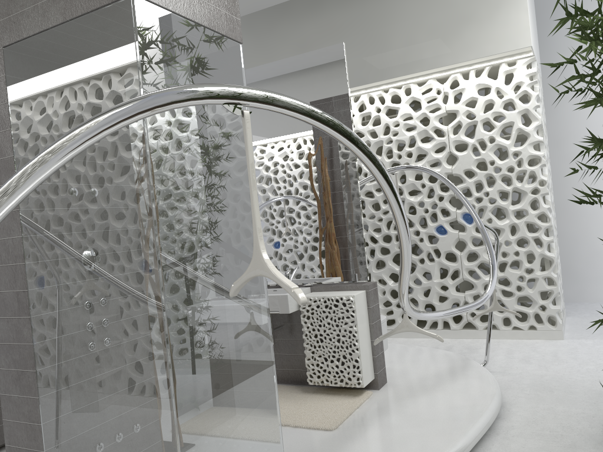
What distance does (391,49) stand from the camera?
601 cm

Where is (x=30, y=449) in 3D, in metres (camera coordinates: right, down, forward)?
(-1.36, 1.12, 2.62)

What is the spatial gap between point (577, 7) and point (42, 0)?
8.68 ft

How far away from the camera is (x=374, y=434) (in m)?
3.35

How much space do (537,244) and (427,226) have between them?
1648 mm

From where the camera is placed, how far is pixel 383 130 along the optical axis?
21.5 ft

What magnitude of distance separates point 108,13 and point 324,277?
283 centimetres

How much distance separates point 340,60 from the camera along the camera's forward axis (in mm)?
4334

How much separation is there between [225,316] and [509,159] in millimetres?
4457

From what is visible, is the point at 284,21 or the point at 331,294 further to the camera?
the point at 284,21

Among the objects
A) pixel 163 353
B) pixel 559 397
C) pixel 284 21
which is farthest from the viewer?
pixel 284 21

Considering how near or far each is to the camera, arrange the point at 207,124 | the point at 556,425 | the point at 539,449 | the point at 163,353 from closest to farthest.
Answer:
the point at 163,353 → the point at 207,124 → the point at 539,449 → the point at 556,425

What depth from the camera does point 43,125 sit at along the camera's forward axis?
246 centimetres

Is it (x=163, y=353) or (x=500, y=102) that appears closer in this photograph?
(x=163, y=353)

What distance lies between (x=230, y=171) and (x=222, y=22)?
30.8 inches

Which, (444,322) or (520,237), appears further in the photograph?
(444,322)

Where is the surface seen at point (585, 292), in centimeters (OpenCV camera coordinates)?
(411, 97, 757)

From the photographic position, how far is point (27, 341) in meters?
2.59

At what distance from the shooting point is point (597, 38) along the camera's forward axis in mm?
2631

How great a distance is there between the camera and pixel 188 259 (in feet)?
7.58

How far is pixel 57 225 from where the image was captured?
2.45 meters

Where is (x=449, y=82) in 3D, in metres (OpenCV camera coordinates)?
(1.74, -1.68, 6.13)

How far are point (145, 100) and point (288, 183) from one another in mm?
3255
